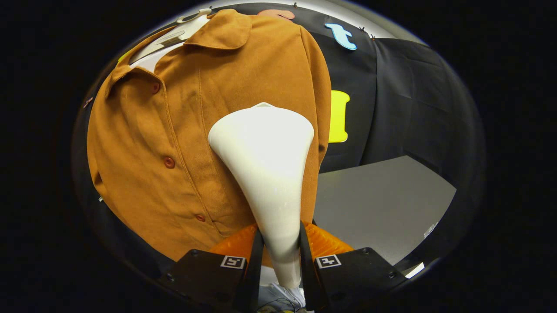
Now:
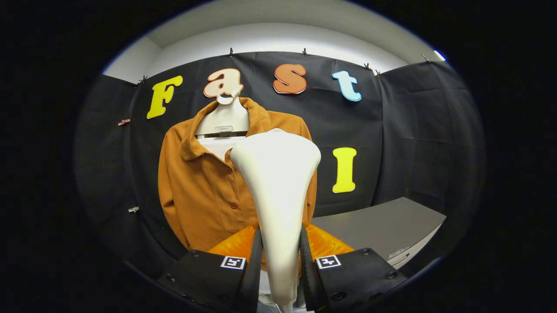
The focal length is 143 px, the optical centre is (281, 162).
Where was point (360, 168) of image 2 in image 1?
[352, 117]
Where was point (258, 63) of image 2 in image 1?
out of view
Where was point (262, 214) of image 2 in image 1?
moved
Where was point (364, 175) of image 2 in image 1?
[355, 126]
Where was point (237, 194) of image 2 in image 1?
[172, 135]
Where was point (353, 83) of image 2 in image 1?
[348, 36]
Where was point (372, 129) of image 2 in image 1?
[366, 79]
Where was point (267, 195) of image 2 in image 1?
moved
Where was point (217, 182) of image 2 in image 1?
[140, 116]
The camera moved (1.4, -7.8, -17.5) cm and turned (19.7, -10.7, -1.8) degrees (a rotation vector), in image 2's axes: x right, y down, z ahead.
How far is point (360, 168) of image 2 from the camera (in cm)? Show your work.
In image 1: (352, 117)
Lens distortion: too large to triangulate
Estimated depth: about 86.2 cm
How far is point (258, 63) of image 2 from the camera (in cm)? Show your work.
In image 1: out of view, so can't triangulate
Estimated depth: about 65.8 cm
